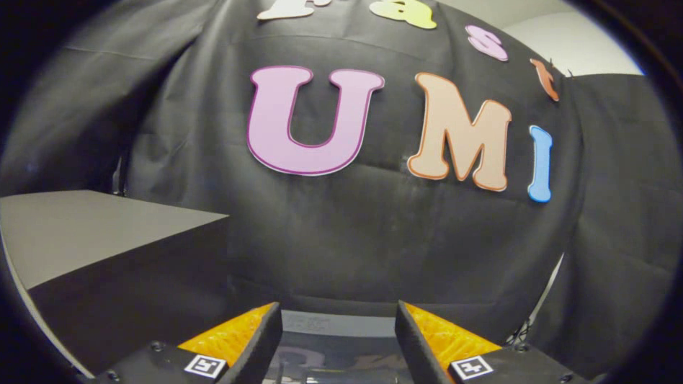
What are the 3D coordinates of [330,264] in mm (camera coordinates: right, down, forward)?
(-25, 178, 484)

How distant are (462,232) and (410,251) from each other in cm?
14.4

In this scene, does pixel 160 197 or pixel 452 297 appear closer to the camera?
pixel 160 197

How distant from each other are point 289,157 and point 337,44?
362 millimetres

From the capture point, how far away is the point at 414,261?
500 millimetres

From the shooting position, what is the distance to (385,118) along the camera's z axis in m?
0.496

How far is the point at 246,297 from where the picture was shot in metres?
0.469

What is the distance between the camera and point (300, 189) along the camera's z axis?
0.479 metres

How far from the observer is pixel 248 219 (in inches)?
18.55

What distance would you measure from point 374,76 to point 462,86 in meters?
0.247

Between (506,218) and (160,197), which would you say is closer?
(160,197)

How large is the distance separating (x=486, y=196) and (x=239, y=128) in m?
0.613

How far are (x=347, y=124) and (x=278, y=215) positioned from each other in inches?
10.18

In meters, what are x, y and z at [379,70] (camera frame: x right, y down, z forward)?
(0.087, -0.341, 0.496)

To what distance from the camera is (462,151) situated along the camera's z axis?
50.9cm

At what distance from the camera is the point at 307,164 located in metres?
0.475

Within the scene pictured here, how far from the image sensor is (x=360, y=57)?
491mm

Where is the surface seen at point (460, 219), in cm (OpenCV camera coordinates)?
(28.3, 6.9, 50.8)

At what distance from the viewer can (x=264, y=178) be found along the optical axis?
0.475m

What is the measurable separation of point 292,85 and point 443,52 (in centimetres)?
43.4
